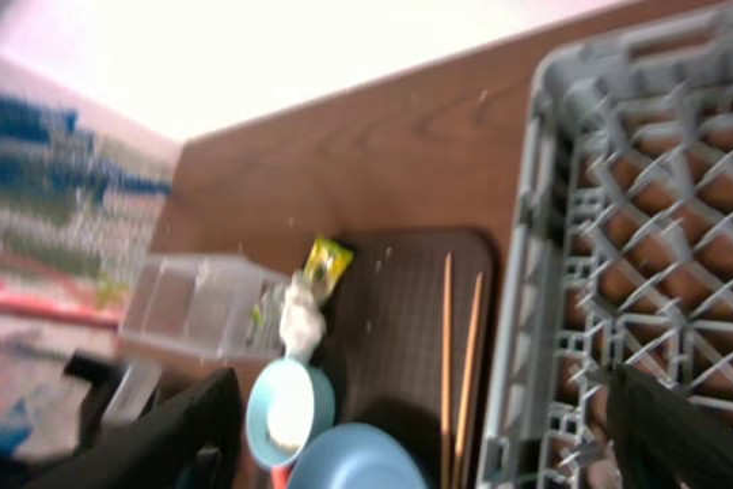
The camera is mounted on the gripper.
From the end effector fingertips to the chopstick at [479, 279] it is 36.6 cm.
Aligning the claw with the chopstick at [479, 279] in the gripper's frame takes 5.1 cm to the right and 15.2 cm down.
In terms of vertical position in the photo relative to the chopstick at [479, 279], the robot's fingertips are further down.
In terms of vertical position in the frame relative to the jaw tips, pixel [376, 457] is further down.
